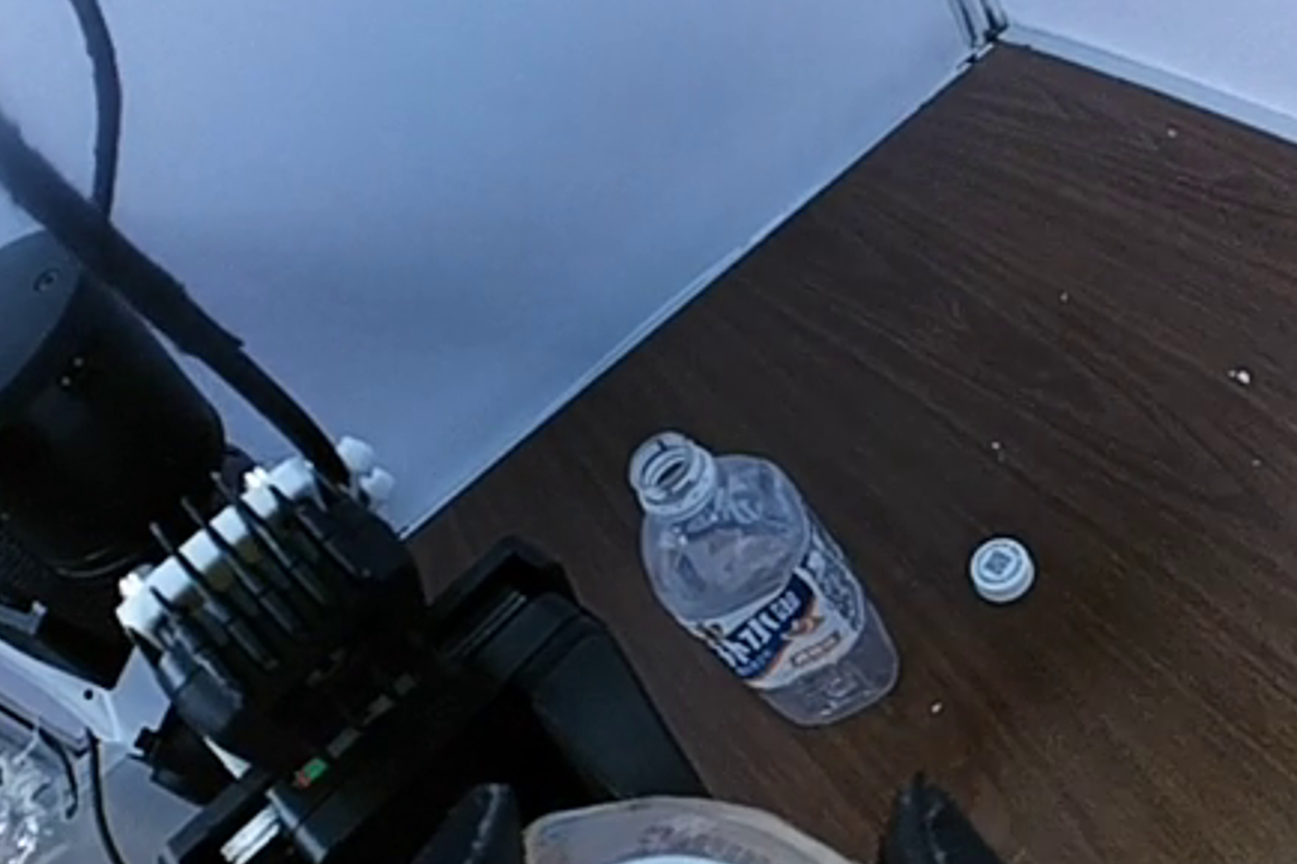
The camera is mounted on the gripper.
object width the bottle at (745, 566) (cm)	6.6
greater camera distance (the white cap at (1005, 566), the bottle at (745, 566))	white cap
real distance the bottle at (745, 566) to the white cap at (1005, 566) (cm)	16.7
